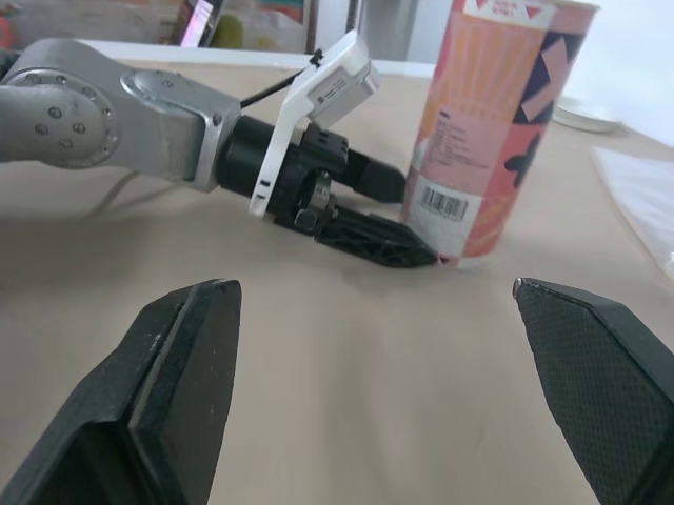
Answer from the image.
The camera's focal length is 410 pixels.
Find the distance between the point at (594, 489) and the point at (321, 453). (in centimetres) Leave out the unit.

10

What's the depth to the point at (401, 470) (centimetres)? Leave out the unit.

15

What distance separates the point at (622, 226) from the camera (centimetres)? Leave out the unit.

35

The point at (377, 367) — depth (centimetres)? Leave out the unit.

19

